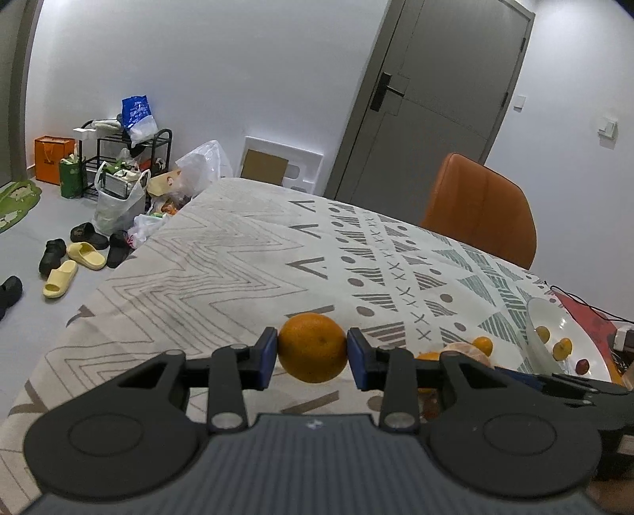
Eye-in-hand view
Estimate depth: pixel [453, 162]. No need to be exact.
Somewhere near 70 centimetres.
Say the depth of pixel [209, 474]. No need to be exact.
Approximately 4 centimetres.
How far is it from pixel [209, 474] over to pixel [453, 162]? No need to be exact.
Straight line: 83 centimetres.
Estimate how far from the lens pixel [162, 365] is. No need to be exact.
I'd estimate 9 centimetres.
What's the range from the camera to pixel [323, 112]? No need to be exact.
Around 145 centimetres.
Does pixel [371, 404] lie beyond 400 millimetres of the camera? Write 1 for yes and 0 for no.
0
